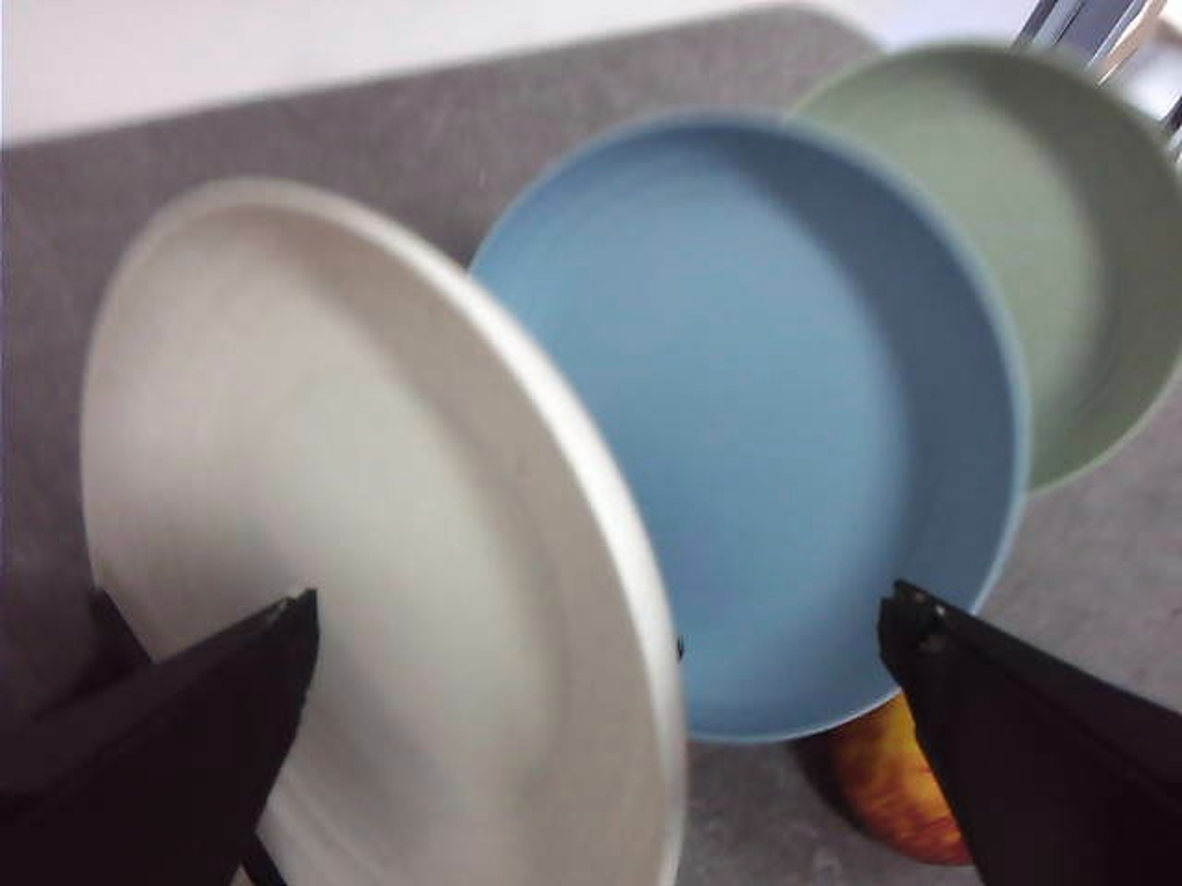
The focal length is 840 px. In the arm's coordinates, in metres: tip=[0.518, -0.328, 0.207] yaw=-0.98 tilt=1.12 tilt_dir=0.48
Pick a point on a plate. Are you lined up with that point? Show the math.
Plate: pixel (370, 536)
Going straight down, the gripper lands at: (530, 788)
Offset right in the picture ≈ -0.045 m
Offset up in the picture ≈ 0.058 m
Picture right, in the arm's axes = (cos(yaw), sin(yaw)) = (cos(-0.98), sin(-0.98)) = (0.557, -0.830)
Picture up, in the arm's axes = (-sin(yaw), cos(yaw)) = (0.830, 0.557)
Move = offset right * picture right + offset up * picture up = -0.045 * (0.557, -0.830) + 0.058 * (0.830, 0.557) = (0.023, 0.070) m
New position = tip + move = (0.518, -0.328) + (0.023, 0.070) = (0.541, -0.258) m
Length of the move = sqrt(0.023^2 + 0.070^2) = 0.074 m
Lined up (within 0.02 m)? 0.074 >= 0.02, so no
